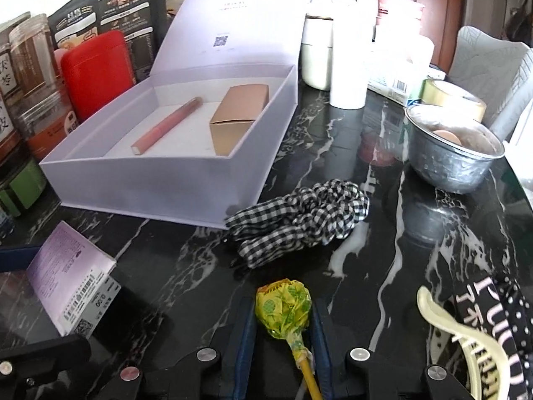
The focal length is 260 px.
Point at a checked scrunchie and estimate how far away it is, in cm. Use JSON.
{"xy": [301, 219], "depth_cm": 14.8}
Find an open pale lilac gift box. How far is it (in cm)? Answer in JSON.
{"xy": [142, 190], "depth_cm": 16.1}
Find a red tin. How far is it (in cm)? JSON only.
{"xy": [96, 72], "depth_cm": 21.0}
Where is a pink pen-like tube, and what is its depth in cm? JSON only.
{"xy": [167, 125], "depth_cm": 26.5}
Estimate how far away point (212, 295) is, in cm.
14.3
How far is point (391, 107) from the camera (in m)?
0.316
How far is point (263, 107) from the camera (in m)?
0.215
